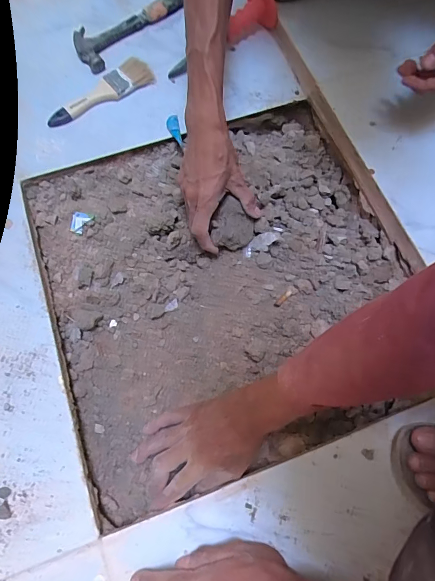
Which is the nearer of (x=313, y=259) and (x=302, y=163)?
(x=313, y=259)

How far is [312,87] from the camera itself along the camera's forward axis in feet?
2.034

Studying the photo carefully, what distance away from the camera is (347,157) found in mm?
585

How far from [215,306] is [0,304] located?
0.297 metres

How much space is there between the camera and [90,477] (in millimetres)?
451

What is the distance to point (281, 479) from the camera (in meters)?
0.441

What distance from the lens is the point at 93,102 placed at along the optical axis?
62.8cm

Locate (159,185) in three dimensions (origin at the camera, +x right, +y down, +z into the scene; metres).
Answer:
(-0.096, -0.173, 0.622)

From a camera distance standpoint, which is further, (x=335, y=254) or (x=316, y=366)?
(x=335, y=254)

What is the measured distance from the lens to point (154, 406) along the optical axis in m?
0.505

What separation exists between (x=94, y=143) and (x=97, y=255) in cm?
19.0

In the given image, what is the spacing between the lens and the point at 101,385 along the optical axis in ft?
1.692

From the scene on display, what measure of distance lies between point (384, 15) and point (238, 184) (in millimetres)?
541

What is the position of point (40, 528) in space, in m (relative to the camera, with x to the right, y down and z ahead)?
(-0.199, 0.267, 0.422)

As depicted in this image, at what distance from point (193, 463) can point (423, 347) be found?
0.921ft

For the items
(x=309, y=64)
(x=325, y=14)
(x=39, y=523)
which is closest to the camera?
(x=39, y=523)

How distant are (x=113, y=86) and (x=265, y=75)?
263 millimetres

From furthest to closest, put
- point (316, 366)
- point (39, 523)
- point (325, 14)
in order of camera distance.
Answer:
point (325, 14) > point (39, 523) > point (316, 366)

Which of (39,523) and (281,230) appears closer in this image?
(39,523)

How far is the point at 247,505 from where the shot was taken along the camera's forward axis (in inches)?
16.96

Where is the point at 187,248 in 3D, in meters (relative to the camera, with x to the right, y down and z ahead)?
(-0.046, -0.064, 0.576)

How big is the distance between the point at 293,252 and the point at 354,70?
0.319m

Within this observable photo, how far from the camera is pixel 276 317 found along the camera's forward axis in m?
0.537
